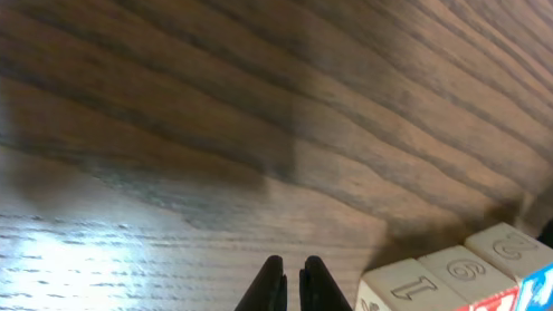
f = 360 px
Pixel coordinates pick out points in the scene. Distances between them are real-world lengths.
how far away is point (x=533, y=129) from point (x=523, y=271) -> About 6.4 cm
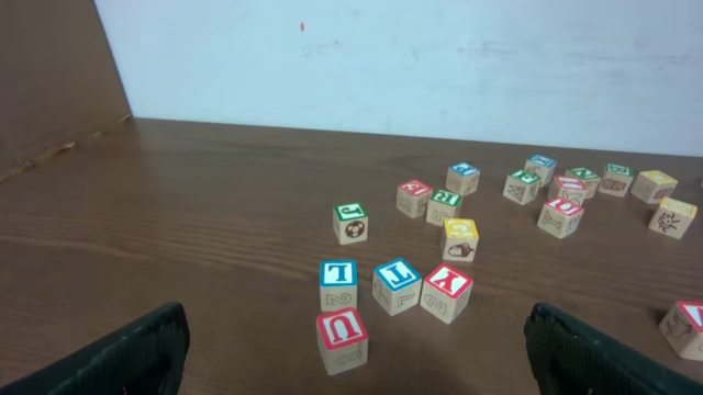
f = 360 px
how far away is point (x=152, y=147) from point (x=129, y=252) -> About 26.5 cm
